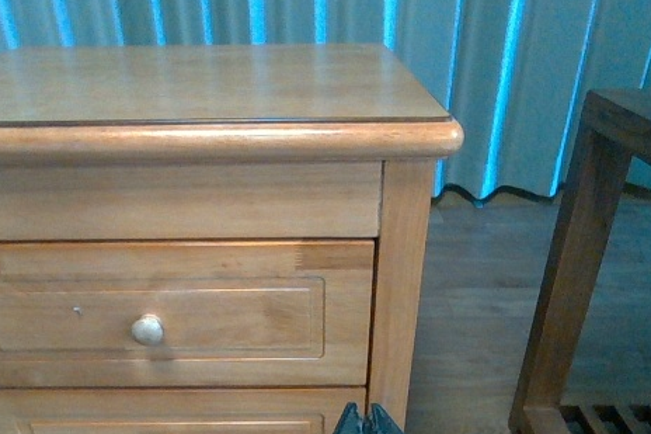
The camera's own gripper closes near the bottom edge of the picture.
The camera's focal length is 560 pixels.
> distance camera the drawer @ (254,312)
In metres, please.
0.463
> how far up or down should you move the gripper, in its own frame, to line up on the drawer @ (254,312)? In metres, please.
0.178 down
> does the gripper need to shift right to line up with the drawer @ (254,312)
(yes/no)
no
